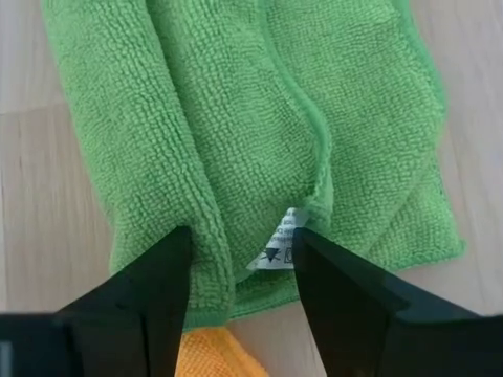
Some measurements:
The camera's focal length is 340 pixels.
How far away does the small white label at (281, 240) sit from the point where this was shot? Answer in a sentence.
The image puts the small white label at (281, 240) at a depth of 10.8 cm.
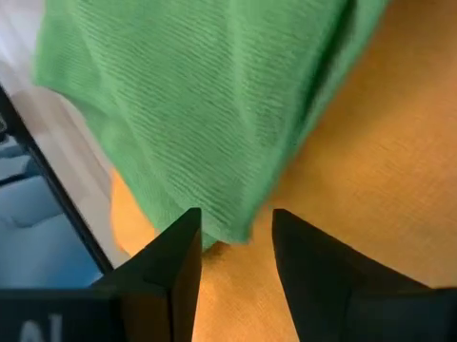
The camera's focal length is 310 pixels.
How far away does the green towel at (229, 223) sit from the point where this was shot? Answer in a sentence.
The image puts the green towel at a depth of 12.2 cm.
